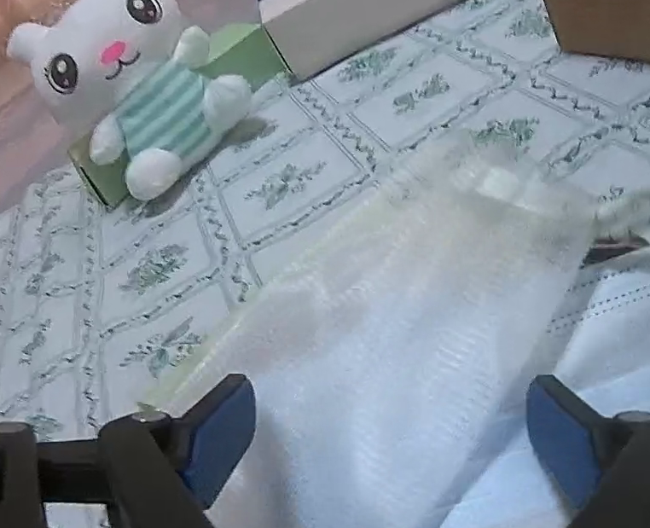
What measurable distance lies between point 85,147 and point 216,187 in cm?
13.6

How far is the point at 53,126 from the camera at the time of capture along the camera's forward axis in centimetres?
75.0

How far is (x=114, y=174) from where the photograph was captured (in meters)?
0.470

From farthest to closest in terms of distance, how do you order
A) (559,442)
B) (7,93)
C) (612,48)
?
(7,93), (612,48), (559,442)

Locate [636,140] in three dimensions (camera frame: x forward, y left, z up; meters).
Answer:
(0.269, -0.145, 0.057)

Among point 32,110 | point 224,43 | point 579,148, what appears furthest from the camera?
point 32,110

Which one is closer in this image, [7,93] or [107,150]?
[107,150]

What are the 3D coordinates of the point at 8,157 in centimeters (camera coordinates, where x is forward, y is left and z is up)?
(76.7, 42.6, 13.6)

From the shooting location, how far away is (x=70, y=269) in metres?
0.438

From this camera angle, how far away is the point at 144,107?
0.429m

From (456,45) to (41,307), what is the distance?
1.123ft

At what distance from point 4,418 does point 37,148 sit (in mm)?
465

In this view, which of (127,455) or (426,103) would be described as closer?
(127,455)

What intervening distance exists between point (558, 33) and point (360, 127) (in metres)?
0.135

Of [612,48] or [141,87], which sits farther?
[141,87]

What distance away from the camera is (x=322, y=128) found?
0.415m

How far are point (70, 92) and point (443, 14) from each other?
0.285 m

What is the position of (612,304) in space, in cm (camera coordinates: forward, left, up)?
(16.0, -7.8, -1.2)

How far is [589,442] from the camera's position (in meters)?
0.103

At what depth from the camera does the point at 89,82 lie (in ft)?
1.354

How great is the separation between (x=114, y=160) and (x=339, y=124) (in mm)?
179

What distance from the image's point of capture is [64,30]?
41.1cm

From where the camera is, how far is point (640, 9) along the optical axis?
280mm
